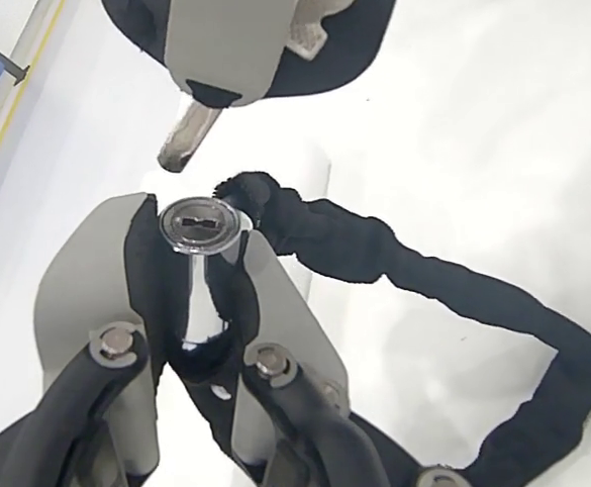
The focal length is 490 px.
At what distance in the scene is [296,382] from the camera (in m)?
0.085

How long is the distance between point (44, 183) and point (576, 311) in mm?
2286

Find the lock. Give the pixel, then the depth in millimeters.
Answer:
(201, 230), 106 millimeters

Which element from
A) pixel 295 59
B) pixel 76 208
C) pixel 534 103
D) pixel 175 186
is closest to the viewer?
pixel 295 59

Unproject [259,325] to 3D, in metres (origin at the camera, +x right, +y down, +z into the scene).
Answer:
(-0.007, 0.016, 0.096)

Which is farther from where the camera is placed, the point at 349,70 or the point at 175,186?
the point at 175,186

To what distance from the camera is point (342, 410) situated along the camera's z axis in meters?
0.087

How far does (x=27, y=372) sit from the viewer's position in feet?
4.976

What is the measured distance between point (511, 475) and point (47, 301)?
0.862ft

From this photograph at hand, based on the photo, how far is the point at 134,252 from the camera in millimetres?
96

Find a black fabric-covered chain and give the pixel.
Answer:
[468,289]

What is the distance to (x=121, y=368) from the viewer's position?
7.4 centimetres

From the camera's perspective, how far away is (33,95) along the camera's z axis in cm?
279.7

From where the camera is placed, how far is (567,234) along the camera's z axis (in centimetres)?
31.7

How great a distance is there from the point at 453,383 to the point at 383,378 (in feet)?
0.137

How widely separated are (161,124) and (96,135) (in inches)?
18.20

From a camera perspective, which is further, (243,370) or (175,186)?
(175,186)

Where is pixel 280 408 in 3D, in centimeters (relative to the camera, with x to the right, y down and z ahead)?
(-0.2, 2.7, 8.1)

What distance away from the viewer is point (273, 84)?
100 mm
